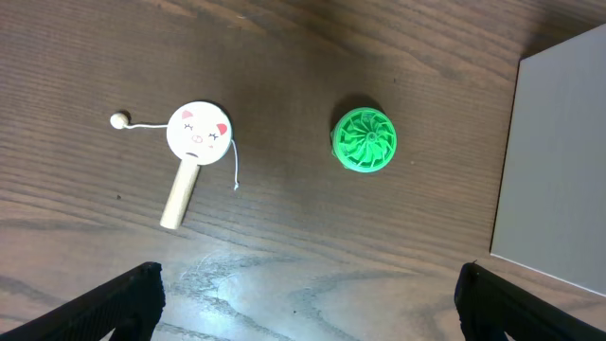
What is the depth value of pixel [525, 21]? Use centimeters.
29.1
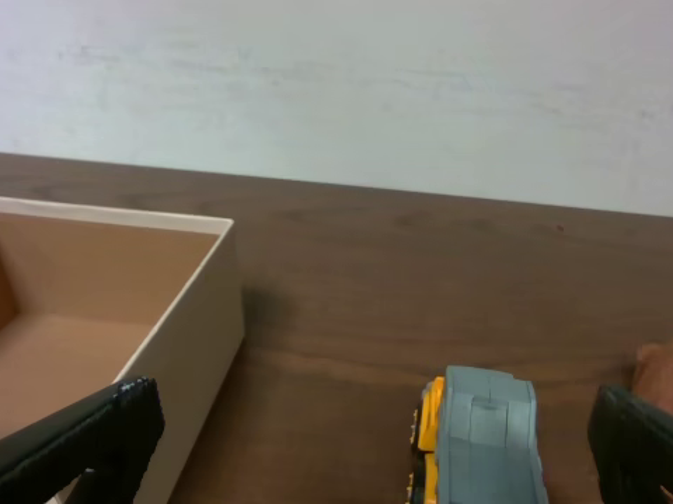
What is the depth value of pixel [665, 317]? Use centimeters.
38.9
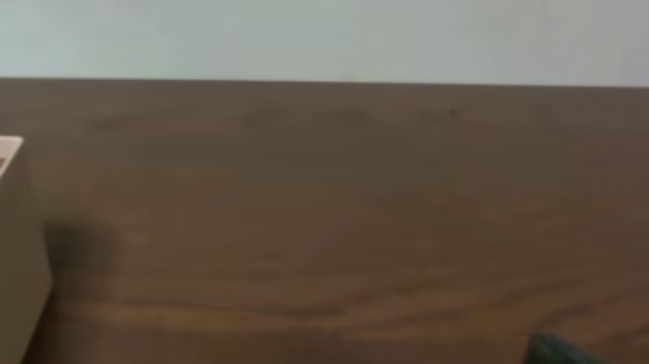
What is the depth value of pixel [494, 124]? Use centimeters.
56.4
